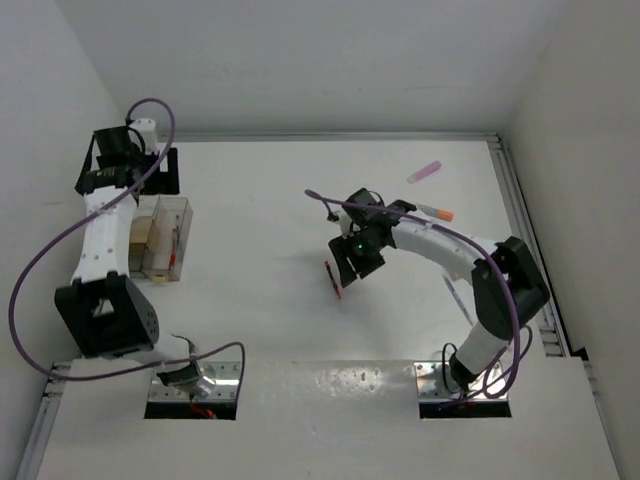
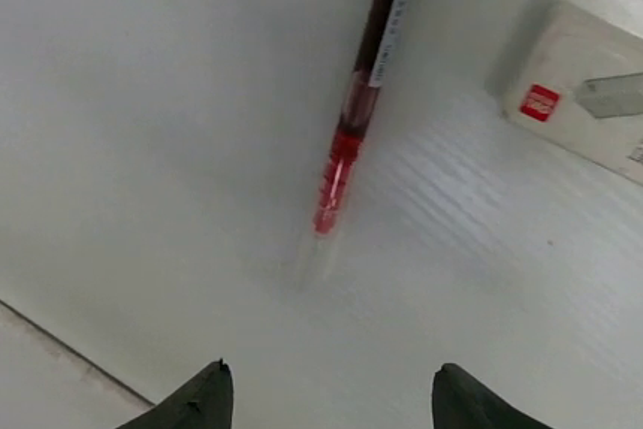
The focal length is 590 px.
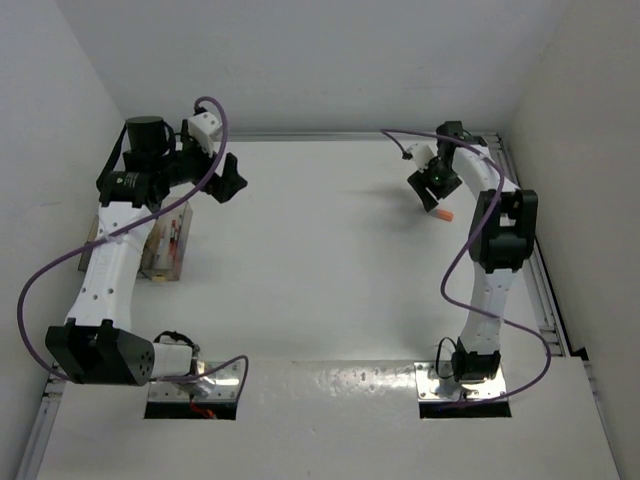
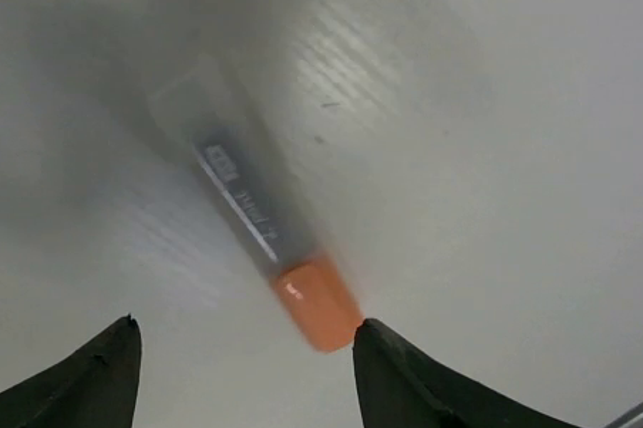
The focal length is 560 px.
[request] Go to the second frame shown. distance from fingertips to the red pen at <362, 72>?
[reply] 90 mm
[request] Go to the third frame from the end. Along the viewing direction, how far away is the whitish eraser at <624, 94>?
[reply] 149 mm
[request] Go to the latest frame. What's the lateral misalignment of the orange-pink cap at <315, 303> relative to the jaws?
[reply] Right: 24 mm
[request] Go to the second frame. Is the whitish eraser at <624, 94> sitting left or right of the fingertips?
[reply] Right
